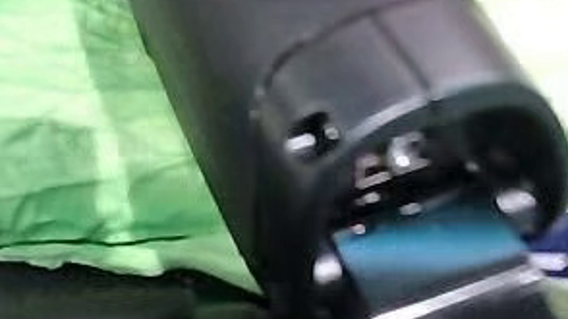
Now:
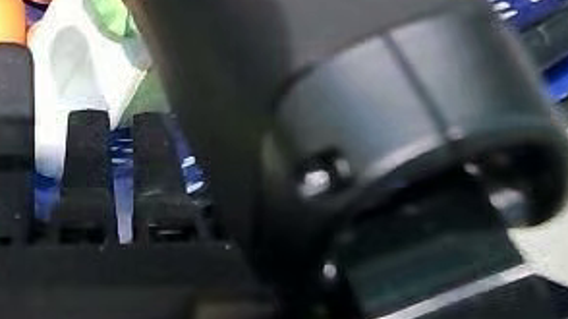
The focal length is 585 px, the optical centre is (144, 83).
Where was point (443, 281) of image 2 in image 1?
on the gripper
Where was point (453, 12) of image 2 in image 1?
on the gripper
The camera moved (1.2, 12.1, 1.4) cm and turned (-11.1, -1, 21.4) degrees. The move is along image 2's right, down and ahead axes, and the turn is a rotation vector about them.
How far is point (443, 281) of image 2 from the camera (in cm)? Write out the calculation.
Match in image 1: it moves with the camera, so can't triangulate
Depth ≈ 5.2 cm
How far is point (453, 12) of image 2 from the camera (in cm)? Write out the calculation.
Match in image 1: it moves with the camera, so can't triangulate
Depth ≈ 5.5 cm
